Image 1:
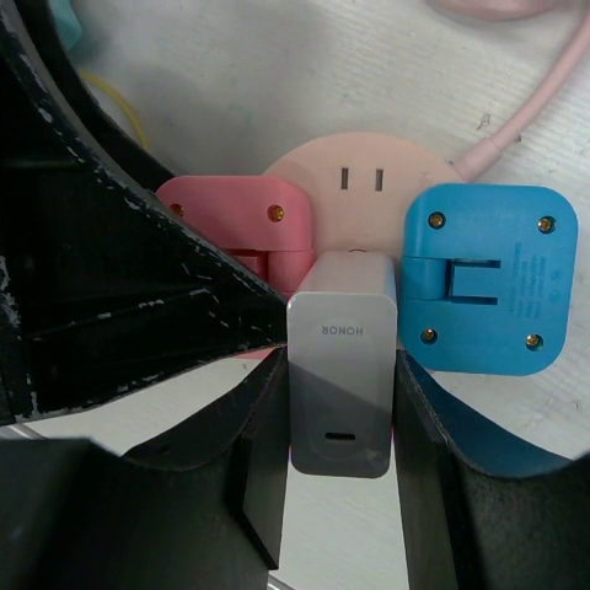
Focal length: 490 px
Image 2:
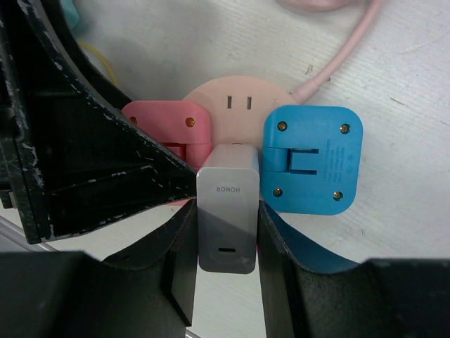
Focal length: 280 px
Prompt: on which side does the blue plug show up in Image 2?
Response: right

